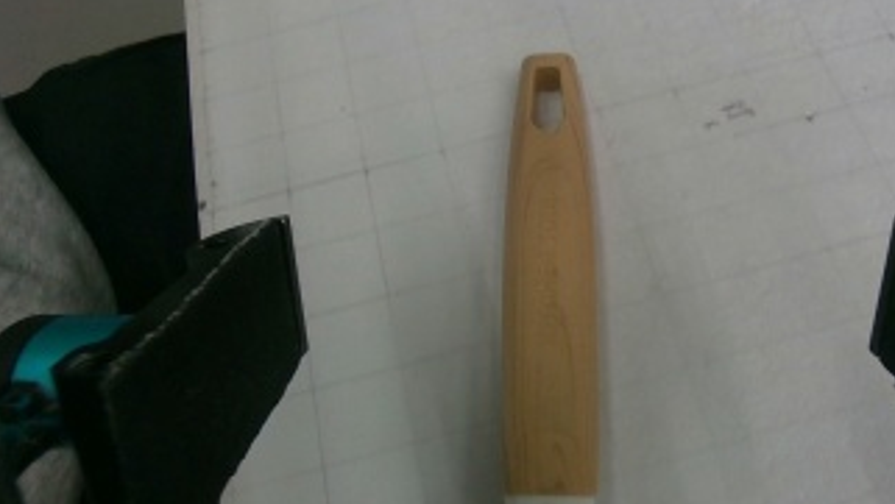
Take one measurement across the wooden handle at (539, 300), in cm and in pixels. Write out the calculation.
Actual span ≈ 2.2 cm
Endpoints: (503, 300), (598, 300)
Span in the image = 598 − 503 = 95 px
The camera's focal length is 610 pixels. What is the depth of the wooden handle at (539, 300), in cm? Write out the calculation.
Distance = focal length × actual span / span in the image = 610 × 2.2 / 95 = 14.1 cm
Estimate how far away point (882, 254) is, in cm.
16.1
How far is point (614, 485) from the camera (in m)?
0.145
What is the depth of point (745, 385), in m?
0.152
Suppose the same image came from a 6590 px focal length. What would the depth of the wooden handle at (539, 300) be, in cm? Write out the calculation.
Distance = focal length × actual span / span in the image = 6590 × 2.2 / 95 = 152.6 cm
